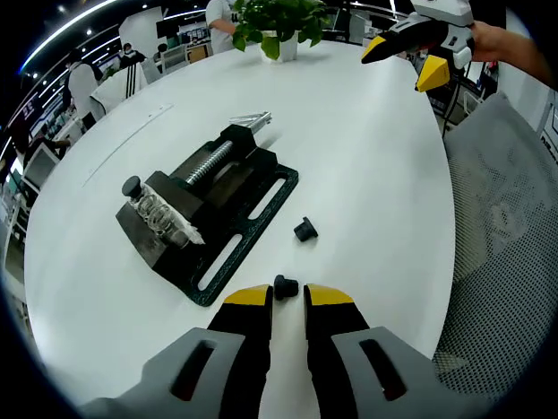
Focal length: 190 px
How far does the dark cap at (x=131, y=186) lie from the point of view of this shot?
11.3 centimeters

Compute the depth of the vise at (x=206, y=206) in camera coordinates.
12.9 centimeters

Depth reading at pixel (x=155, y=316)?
11.8 centimeters

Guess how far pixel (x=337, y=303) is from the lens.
8.3 centimeters

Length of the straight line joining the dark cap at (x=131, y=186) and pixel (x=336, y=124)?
26.7 centimeters

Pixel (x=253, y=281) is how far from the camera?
13.7 centimeters

